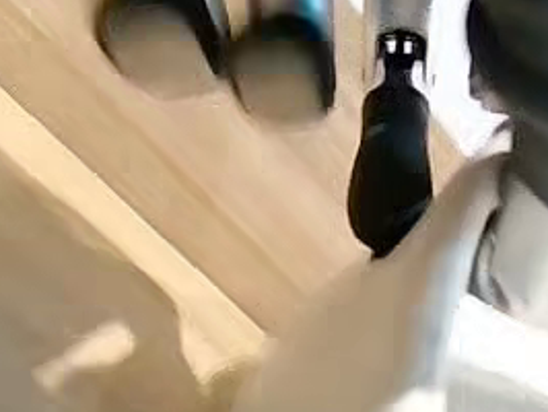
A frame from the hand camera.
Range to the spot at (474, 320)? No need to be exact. Approximately 0.13 meters.
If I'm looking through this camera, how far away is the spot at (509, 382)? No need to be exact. The spot at (509, 382) sits about 0.15 meters away.
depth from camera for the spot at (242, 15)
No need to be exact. 0.11 meters or so.
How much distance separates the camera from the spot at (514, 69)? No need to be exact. It's about 0.06 meters away.
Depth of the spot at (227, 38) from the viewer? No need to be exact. The spot at (227, 38) sits about 0.11 meters away.
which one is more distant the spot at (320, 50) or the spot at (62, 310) Looks like the spot at (62, 310).
